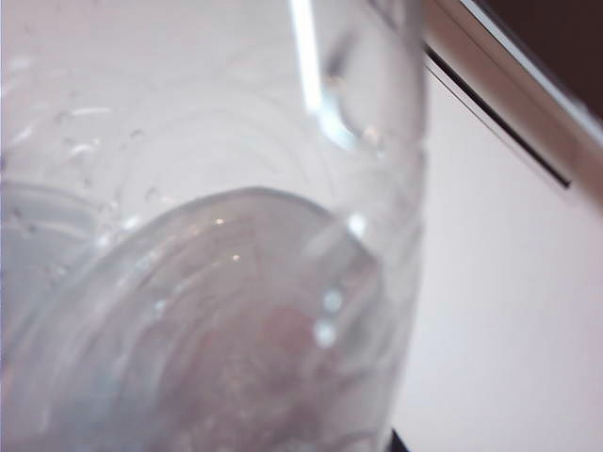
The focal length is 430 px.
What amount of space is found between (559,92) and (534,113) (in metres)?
0.052

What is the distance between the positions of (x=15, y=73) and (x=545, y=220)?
1.384 ft

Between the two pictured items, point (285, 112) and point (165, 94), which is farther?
point (285, 112)

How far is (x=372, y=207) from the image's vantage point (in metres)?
0.303

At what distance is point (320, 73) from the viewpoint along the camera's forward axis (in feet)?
1.083

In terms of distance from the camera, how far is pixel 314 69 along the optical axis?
0.328 meters

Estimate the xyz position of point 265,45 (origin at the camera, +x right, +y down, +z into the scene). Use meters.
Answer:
(-0.030, -0.128, 0.307)

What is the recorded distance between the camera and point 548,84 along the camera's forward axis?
0.504m

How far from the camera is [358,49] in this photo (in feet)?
1.192

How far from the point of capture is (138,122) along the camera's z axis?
0.243m

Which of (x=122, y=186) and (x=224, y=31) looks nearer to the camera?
(x=122, y=186)

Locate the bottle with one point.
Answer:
(208, 283)

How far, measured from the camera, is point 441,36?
0.441m

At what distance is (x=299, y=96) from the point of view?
0.312m

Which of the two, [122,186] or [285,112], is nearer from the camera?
[122,186]

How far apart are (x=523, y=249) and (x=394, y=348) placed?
17.9 centimetres

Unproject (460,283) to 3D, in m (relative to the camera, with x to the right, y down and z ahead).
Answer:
(0.111, 0.043, 0.311)

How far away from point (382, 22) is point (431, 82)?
0.070m
